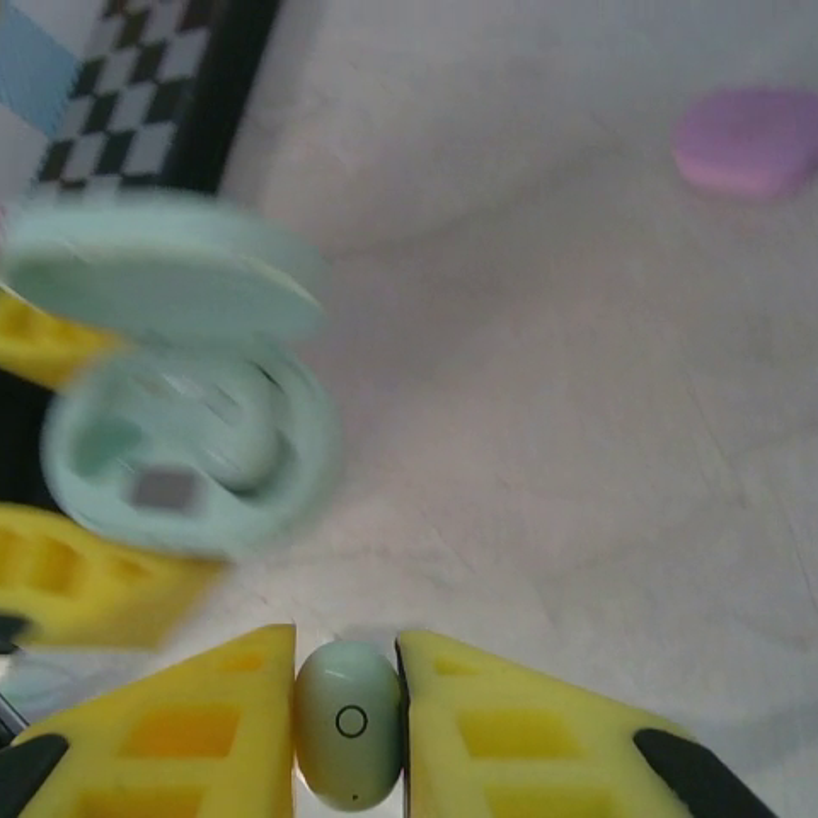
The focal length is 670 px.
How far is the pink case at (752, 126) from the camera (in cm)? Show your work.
Physical size ~ 4.7 cm
Edges: (752, 86), (752, 198)
Size in the image = 198 - 86 = 112 px
Distance = focal length * physical size / size in the image = 670 * 4.7 / 112 = 28.1 cm
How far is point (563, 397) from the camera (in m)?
0.32
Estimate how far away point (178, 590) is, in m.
0.13
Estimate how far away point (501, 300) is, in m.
0.35
